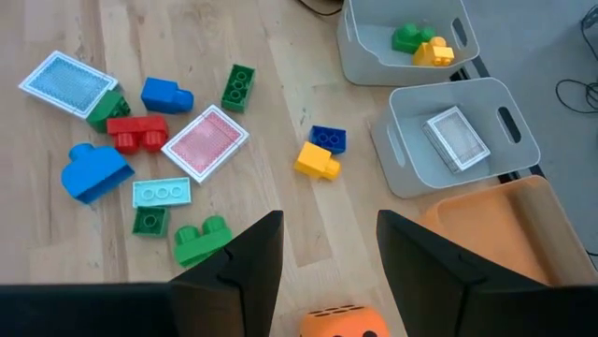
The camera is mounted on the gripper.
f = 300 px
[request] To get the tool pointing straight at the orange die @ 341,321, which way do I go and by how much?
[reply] right: 2.8 centimeters; down: 17.7 centimeters
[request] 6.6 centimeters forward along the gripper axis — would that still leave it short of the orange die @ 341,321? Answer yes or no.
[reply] yes
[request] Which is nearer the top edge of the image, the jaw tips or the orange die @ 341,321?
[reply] the jaw tips
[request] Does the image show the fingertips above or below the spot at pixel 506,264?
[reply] above
